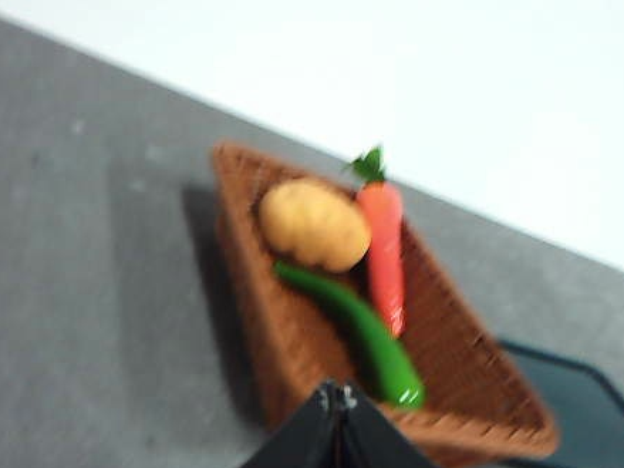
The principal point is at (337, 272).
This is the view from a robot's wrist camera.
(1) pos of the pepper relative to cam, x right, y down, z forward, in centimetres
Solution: (1.3, 4.0, 44.1)
